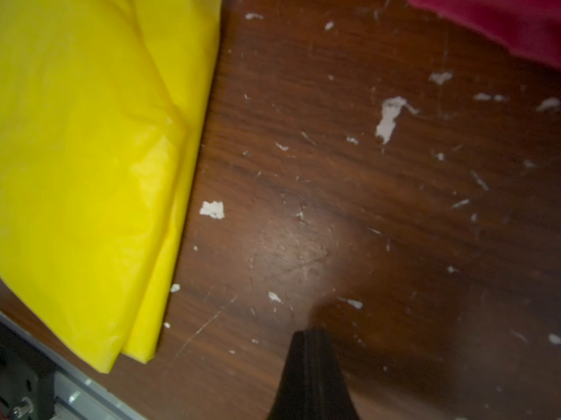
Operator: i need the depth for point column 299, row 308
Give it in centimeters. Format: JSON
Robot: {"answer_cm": 10.4}
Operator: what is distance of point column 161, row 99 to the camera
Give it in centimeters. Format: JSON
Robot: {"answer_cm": 10.1}
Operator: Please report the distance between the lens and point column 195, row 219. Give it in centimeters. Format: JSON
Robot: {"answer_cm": 11.9}
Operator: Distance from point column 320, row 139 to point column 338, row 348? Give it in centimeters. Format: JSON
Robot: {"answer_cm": 8.3}
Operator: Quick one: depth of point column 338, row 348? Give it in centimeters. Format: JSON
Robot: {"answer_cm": 10.0}
